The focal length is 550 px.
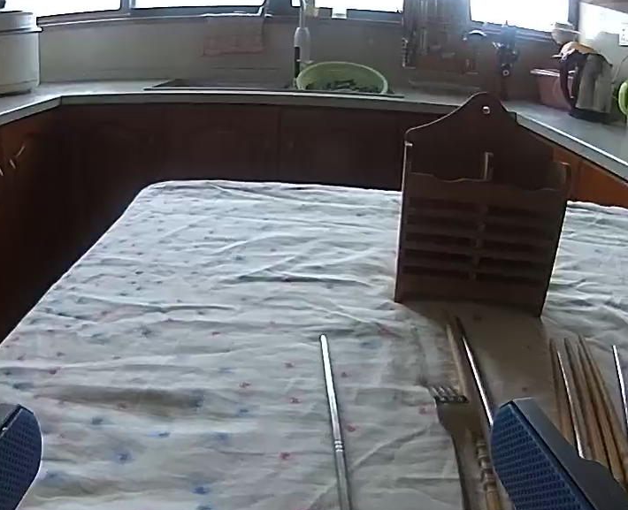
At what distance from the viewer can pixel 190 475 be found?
27.5 cm

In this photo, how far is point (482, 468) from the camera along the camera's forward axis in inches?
11.35

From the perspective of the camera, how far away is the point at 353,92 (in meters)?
1.60

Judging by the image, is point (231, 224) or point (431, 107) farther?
point (431, 107)

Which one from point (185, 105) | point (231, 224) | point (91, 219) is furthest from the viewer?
point (91, 219)

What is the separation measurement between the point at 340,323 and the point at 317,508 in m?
0.19

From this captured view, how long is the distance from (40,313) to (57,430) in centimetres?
15.7

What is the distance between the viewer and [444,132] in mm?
486

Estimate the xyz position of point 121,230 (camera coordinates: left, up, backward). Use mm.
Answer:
(224, 29, -610)

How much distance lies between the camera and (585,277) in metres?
0.55

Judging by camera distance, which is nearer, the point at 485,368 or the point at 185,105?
the point at 485,368

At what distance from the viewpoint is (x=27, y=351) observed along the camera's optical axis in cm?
36.4

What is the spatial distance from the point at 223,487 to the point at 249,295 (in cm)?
22.7

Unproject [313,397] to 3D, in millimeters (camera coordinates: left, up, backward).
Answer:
(-1, -93, -348)

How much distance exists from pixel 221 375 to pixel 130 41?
79.43 inches

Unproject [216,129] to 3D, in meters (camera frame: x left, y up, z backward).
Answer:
(0.288, 0.375, -1.582)

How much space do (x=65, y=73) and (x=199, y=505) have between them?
7.345 ft

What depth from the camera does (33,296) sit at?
149.5 cm

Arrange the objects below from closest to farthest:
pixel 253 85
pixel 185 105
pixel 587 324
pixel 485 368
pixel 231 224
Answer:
1. pixel 485 368
2. pixel 587 324
3. pixel 231 224
4. pixel 185 105
5. pixel 253 85

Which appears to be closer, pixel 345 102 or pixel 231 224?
pixel 231 224

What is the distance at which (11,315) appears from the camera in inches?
53.70

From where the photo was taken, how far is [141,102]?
1.55 metres

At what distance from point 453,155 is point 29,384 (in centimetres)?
40.2
